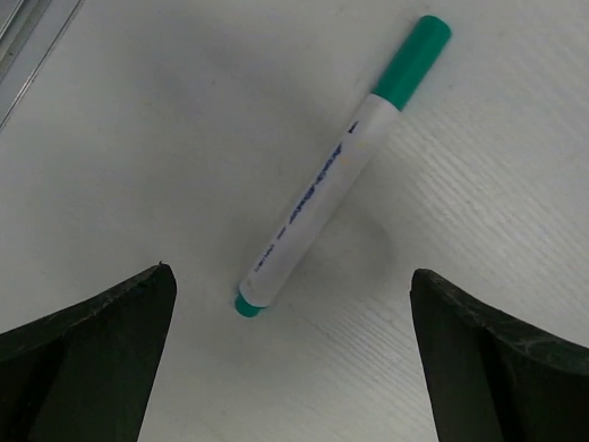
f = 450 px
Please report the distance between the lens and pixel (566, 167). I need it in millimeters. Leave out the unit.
155
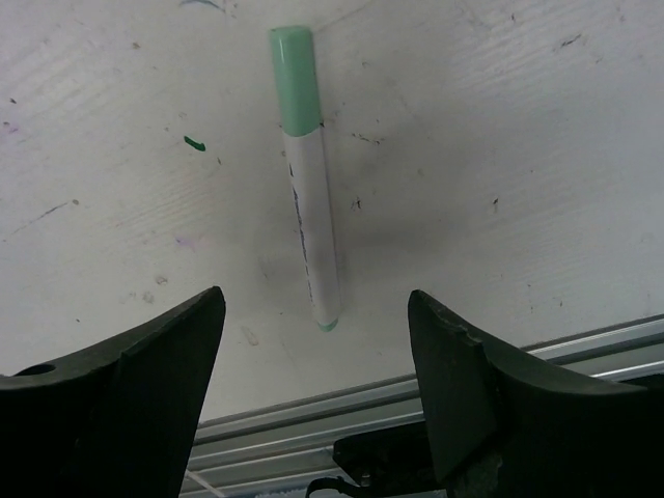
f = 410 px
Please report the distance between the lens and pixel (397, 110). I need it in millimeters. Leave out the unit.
133
